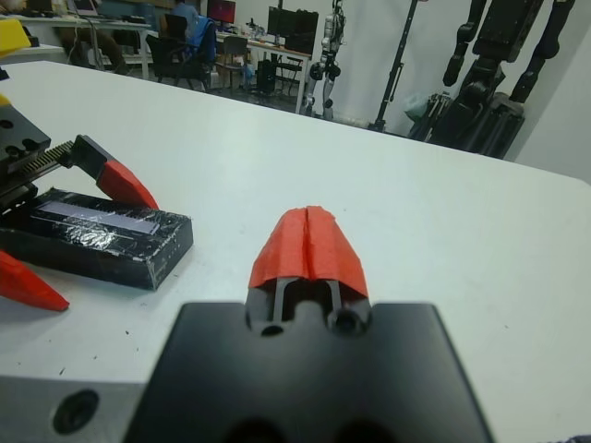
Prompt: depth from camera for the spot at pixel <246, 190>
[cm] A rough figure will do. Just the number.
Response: 27

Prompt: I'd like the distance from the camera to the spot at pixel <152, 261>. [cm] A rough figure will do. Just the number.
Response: 15

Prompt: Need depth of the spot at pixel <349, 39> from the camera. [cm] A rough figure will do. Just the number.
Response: 272

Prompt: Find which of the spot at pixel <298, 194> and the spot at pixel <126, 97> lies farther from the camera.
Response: spot at pixel <126, 97>

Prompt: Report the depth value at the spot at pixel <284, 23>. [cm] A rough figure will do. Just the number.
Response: 256

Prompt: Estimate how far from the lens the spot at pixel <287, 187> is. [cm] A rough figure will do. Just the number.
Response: 29

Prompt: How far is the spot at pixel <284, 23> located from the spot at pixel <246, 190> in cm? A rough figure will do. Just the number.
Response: 302

